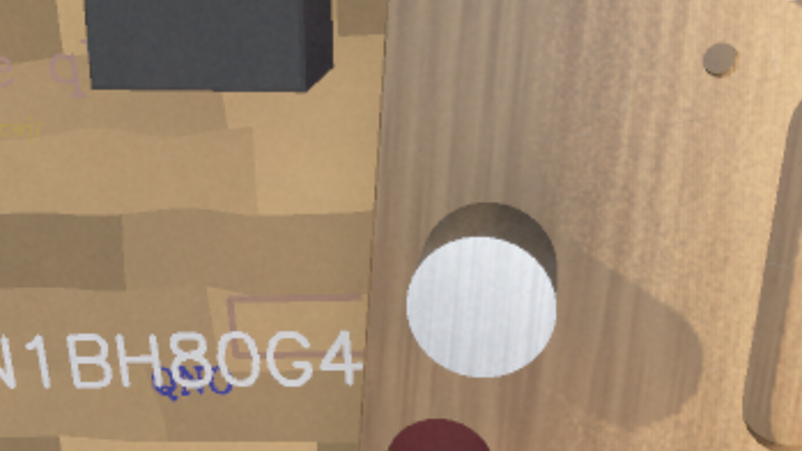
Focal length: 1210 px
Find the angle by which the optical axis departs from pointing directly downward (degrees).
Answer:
18
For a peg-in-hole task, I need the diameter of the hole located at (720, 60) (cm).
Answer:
0.7
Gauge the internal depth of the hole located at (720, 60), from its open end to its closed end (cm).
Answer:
0.5
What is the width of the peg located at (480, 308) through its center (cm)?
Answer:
2.8
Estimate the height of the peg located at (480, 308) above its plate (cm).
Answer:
2.3
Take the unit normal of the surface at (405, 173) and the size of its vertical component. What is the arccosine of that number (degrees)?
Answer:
0
